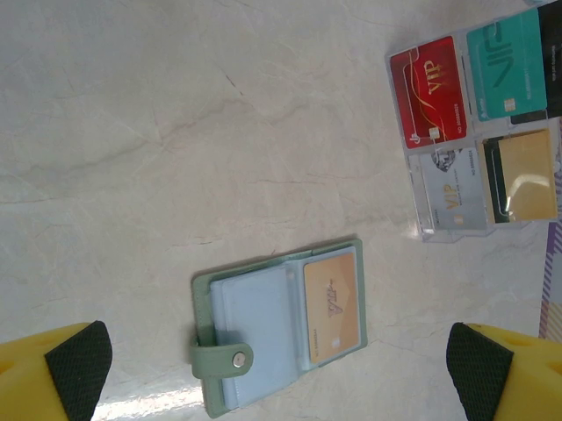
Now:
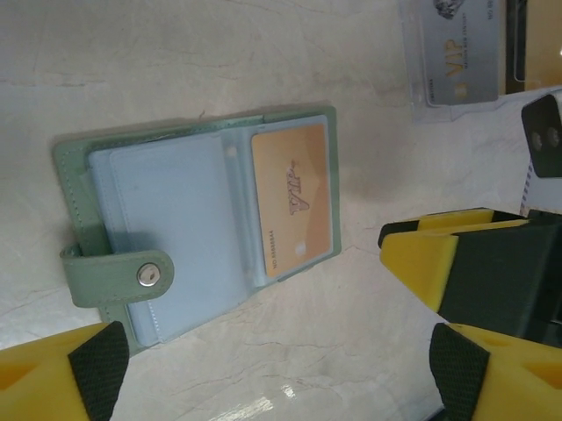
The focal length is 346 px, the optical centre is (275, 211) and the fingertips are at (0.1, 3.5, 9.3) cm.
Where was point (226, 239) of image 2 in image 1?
[285, 335]
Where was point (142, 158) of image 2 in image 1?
[239, 284]
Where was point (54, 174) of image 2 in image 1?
[190, 294]
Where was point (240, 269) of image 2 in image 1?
[293, 357]
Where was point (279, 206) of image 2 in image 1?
[321, 311]
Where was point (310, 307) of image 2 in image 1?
[342, 389]
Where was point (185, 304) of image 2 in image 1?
[257, 381]
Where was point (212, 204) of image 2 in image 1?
[278, 312]
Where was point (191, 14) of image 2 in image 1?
[271, 194]
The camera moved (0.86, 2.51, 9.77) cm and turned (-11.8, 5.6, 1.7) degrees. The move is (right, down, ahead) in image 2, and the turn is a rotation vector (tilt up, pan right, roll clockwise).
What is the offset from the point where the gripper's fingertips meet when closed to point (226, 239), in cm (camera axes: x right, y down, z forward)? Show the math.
Same point in image 1: (285, 335)
Lens distortion: small
Without the rotation = (285, 335) rotated by (11.8, -5.6, -1.7) degrees = (254, 259)
Shift in x = 254 − 226 = 28 px
Pixels from centre = 254 − 275 = -21 px
Depth = (focal length × move right − pixels from centre × move ahead) / shift = (346 × 0.86 − (-21) × 9.77) / 28 = (297.56 − (-205.17)) / 28 = 502.73 / 28 = 18.0 cm
Right of the camera = (x − centre x) × depth / focal length = (226 − 275) × 18.0 / 346 = -2.5 cm
Down from the camera = (y − centre y) × depth / focal length = (239 − 211) × 18.0 / 346 = 1.5 cm
Offset = (right, down, depth) − fingertips = (-2.5, 1.5, 18.0) − (0.1, 3.5, 9.3) = (-2.6, -2.0, 8.7) cm
Would closing now pinch that exact spot? no
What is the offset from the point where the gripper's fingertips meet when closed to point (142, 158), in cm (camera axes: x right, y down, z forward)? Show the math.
Same point in image 1: (239, 284)
Lens distortion: small
Without the rotation = (239, 284) rotated by (11.8, -5.6, -1.7) degrees = (207, 214)
Shift in x = 207 − 142 = 65 px
Pixels from centre = 207 − 275 = -68 px
Depth = (focal length × move right − pixels from centre × move ahead) / shift = (346 × 0.86 − (-68) × 9.77) / 65 = (297.56 − (-664.36)) / 65 = 961.92 / 65 = 14.8 cm
Right of the camera = (x − centre x) × depth / focal length = (142 − 275) × 14.8 / 346 = -5.7 cm
Down from the camera = (y − centre y) × depth / focal length = (158 − 211) × 14.8 / 346 = -2.3 cm
Offset = (right, down, depth) − fingertips = (-5.7, -2.3, 14.8) − (0.1, 3.5, 9.3) = (-5.8, -5.8, 5.5) cm
Would closing now pinch that exact spot? no
